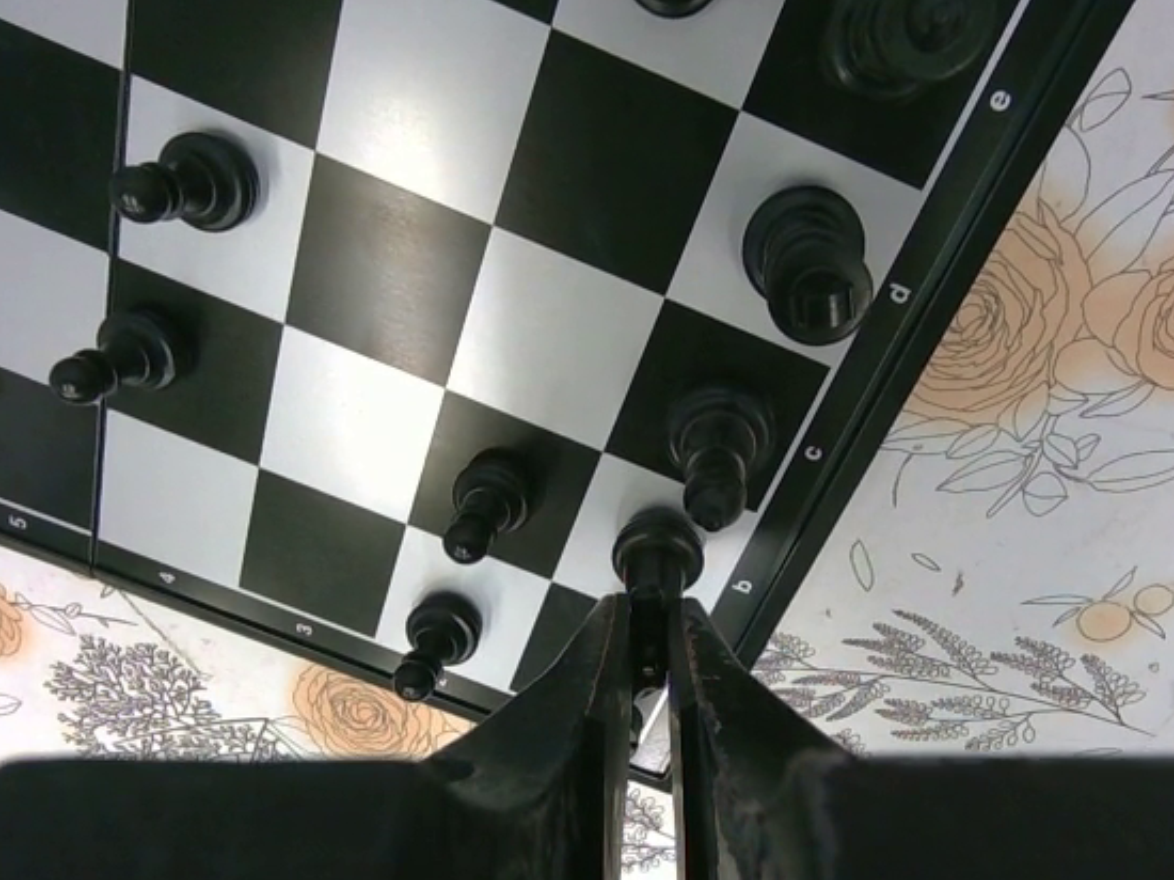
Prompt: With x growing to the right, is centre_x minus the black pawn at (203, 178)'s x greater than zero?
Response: yes

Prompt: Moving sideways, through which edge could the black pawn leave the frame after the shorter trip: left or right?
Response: left

